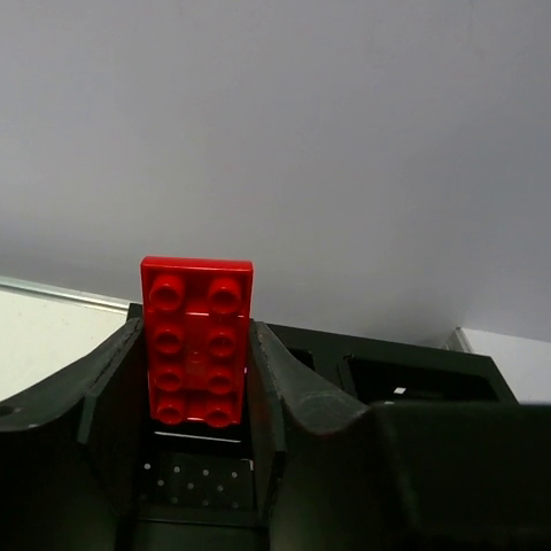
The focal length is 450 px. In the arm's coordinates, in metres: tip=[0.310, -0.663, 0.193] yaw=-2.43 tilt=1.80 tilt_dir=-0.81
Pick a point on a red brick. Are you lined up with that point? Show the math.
Red brick: pixel (196, 341)
Going straight down, the gripper lands at: (143, 546)
Offset right in the image ≈ 0.000 m
Offset up in the image ≈ -0.013 m (measured parallel to the ground, though from here the point appears above the landing spot)
Image right, in the arm's axes = (cos(yaw), sin(yaw)) = (cos(-2.43), sin(-2.43)) = (-0.757, -0.653)
Image up, in the arm's axes = (-sin(yaw), cos(yaw)) = (0.653, -0.757)
Move = offset right · image right + offset up · image up = 0.000 · (-0.757, -0.653) + (-0.013) · (0.653, -0.757) = (-0.008, 0.010) m
Target = tip + move = (0.310, -0.663) + (-0.008, 0.010) = (0.302, -0.653) m
Distance to move = √((-0.008)² + 0.010²) = 0.013 m
Lined up (within 0.02 m)? 0.013 < 0.02, so yes
